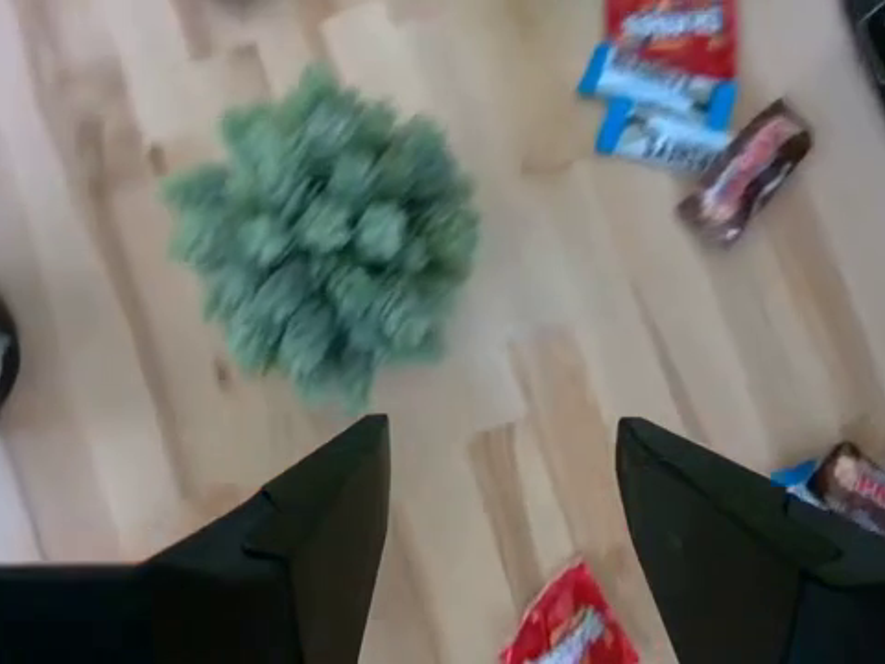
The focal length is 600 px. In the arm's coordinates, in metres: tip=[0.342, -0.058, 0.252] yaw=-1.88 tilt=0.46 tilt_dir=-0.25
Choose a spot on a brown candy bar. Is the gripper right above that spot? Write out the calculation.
Brown candy bar: at (764, 155)
Going straight down, the gripper lands at: (484, 417)
Error right in the picture ≈ 0.168 m
Error up in the picture ≈ 0.153 m
Picture right, in the arm's axes = (cos(yaw), sin(yaw)) = (cos(-1.88), sin(-1.88)) = (-0.304, -0.953)
Picture up, in the arm's axes = (-sin(yaw), cos(yaw)) = (0.953, -0.304)
Move = error right × picture right + error up × picture up = 0.168 × (-0.304, -0.953) + 0.153 × (0.953, -0.304) = (0.095, -0.207) m
Target = tip + move = (0.342, -0.058) + (0.095, -0.207) = (0.437, -0.265) m
Length of the move = √(0.095² + (-0.207)²) = 0.228 m
Lined up (within 0.02 m)? 0.228 ≥ 0.02, so no
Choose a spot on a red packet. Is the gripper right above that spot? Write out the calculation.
Red packet: at (681, 30)
Going straight down, the gripper lands at: (484, 417)
Error right in the picture ≈ 0.126 m
Error up in the picture ≈ 0.240 m
Picture right, in the arm's axes = (cos(yaw), sin(yaw)) = (cos(-1.88), sin(-1.88)) = (-0.304, -0.953)
Picture up, in the arm's axes = (-sin(yaw), cos(yaw)) = (0.953, -0.304)
Move = error right × picture right + error up × picture up = 0.126 × (-0.304, -0.953) + 0.240 × (0.953, -0.304) = (0.190, -0.193) m
Target = tip + move = (0.342, -0.058) + (0.190, -0.193) = (0.532, -0.251) m
Length of the move = √(0.190² + (-0.193)²) = 0.271 m
Lined up (within 0.02 m)? 0.271 ≥ 0.02, so no
